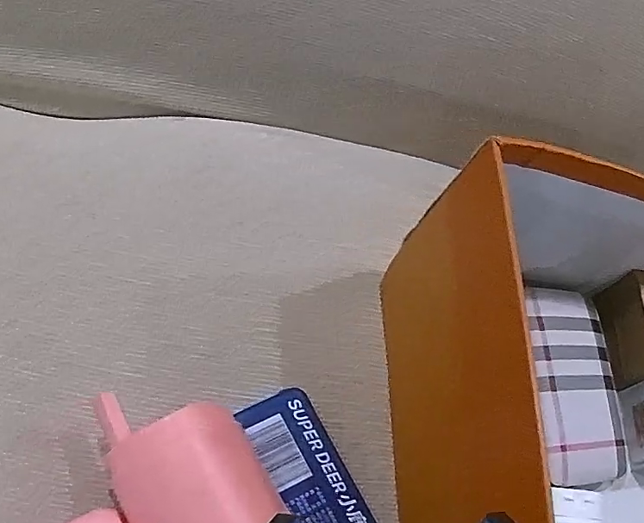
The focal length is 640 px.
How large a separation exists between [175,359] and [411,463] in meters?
0.109

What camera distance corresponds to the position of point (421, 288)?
265 mm

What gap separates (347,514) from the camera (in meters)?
0.236

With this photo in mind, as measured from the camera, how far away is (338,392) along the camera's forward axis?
0.919ft

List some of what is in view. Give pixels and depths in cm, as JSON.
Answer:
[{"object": "sofa", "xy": [44, 232], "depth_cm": 28.9}]

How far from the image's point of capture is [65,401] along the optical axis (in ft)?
0.823

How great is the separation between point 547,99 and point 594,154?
56mm

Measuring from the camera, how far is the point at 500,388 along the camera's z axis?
0.646 feet

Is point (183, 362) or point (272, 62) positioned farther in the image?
point (272, 62)

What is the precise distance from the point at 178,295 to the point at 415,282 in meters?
0.105

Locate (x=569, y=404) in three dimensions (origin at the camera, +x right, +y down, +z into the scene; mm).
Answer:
(114, 64, 277)

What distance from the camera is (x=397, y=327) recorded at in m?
0.286

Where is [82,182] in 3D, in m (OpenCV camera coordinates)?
(-0.120, -0.043, 0.308)

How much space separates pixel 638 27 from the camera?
1.072 feet

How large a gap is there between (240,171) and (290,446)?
150mm

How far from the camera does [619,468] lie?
0.895 ft

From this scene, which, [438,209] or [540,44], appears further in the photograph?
[540,44]

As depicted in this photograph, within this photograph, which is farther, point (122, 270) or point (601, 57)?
point (601, 57)
